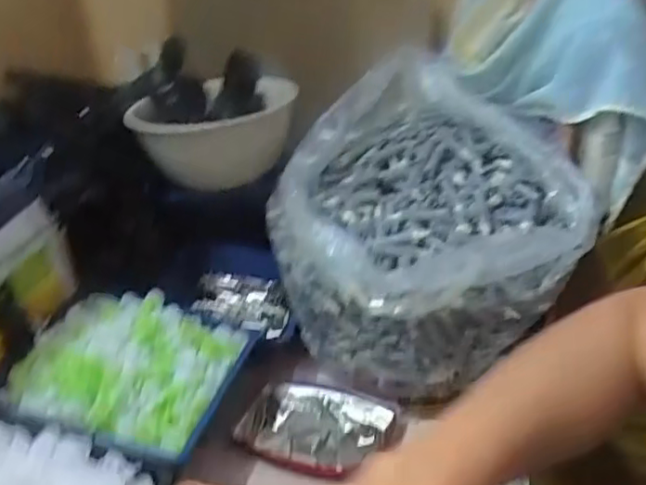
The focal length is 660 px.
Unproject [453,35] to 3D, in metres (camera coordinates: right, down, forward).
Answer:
(0.122, -0.193, 0.615)

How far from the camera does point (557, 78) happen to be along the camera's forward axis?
0.545 m

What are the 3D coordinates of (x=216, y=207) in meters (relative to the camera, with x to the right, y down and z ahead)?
(-0.105, -0.035, 0.648)

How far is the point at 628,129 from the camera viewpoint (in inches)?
20.43

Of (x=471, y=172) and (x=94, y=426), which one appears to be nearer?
(x=94, y=426)

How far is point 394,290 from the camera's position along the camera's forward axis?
0.464 meters

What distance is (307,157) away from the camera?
57.1cm

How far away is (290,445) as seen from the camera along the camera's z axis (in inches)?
20.19

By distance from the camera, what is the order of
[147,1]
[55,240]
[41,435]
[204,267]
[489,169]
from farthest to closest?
1. [147,1]
2. [204,267]
3. [489,169]
4. [55,240]
5. [41,435]

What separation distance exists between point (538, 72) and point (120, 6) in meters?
0.526

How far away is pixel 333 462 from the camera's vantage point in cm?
50.6

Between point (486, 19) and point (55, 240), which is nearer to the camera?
point (55, 240)

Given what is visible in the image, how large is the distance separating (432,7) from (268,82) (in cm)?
22.8

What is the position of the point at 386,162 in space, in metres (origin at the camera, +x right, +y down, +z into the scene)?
(0.058, -0.073, 0.601)

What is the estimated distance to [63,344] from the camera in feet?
1.674

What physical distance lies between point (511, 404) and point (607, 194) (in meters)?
0.291

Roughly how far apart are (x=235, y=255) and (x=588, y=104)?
35.5cm

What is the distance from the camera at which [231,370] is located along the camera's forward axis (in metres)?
0.506

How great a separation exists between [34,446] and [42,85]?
41.6cm

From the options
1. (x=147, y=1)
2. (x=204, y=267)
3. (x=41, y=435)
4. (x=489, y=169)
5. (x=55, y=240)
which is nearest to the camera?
(x=41, y=435)

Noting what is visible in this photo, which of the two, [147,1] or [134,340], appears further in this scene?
[147,1]

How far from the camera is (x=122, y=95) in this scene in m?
0.709

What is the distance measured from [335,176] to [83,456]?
0.301 m
